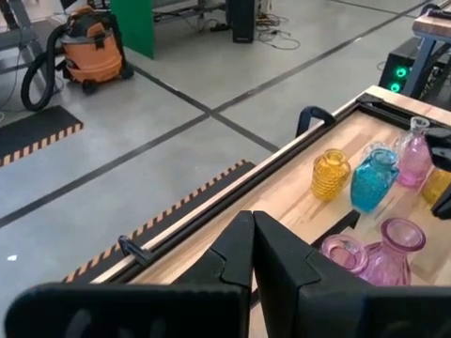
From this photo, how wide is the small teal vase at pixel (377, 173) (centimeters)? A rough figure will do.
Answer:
7 centimeters
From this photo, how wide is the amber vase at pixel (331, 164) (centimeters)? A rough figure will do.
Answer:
7 centimeters
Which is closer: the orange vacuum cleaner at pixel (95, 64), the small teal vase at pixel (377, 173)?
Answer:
The small teal vase
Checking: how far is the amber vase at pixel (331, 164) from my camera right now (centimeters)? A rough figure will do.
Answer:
59 centimeters
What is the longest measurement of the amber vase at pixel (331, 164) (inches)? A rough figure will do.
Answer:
4 inches
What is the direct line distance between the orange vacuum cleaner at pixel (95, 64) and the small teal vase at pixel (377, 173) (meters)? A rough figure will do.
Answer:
2.78 meters
